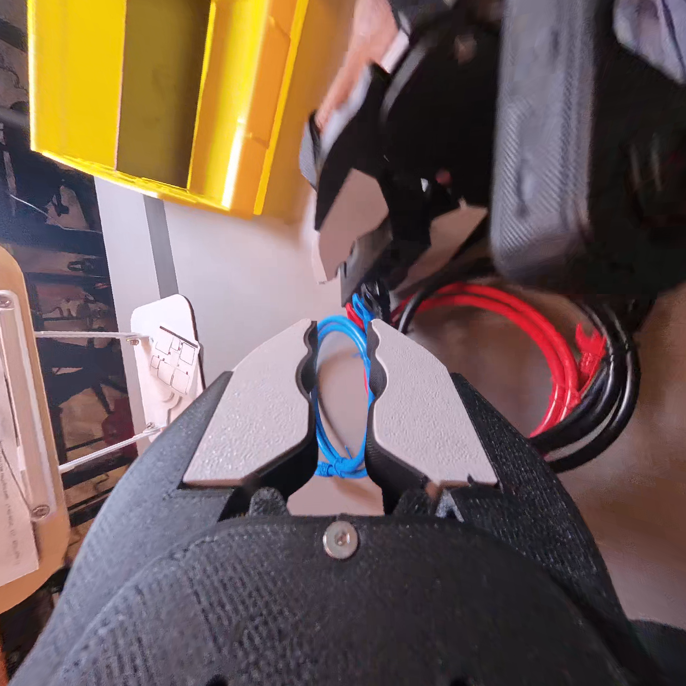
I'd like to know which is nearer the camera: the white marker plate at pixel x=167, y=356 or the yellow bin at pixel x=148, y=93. The yellow bin.
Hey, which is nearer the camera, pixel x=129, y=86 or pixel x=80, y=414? Pixel x=129, y=86.
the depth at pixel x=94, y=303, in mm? About 1685 mm.
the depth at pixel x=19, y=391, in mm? About 260 mm.
